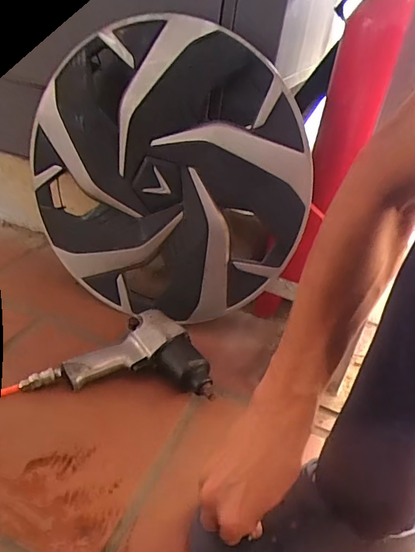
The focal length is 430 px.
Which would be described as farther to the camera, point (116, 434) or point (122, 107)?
point (122, 107)

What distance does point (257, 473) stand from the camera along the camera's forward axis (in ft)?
1.268

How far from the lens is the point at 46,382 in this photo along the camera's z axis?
629 mm

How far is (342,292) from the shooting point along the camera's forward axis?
14.63 inches

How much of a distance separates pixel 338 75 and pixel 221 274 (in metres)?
0.387

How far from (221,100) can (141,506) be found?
579mm

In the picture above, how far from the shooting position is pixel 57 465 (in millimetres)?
546

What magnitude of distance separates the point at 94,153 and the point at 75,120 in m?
0.060

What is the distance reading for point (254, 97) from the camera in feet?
2.162

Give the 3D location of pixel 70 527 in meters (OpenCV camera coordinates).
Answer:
(-0.154, 0.282, 0.484)

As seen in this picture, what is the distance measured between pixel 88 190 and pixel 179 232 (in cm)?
17.6

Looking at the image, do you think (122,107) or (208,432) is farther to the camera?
(122,107)

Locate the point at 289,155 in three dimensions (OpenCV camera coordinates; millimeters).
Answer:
(120, -178, 634)

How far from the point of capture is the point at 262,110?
63.0 cm

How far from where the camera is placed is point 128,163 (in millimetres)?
705

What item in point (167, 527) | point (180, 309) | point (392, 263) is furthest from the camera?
point (180, 309)

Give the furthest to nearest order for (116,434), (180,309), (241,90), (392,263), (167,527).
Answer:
1. (180,309)
2. (241,90)
3. (116,434)
4. (167,527)
5. (392,263)

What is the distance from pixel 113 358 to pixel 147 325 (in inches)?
2.79

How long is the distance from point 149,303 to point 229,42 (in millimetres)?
450

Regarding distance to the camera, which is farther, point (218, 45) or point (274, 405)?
point (218, 45)

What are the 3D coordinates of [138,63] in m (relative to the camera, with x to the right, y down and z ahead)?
(-0.104, -0.319, 0.649)

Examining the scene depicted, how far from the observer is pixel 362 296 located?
37.6 centimetres

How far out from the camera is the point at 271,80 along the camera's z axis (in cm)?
61.7
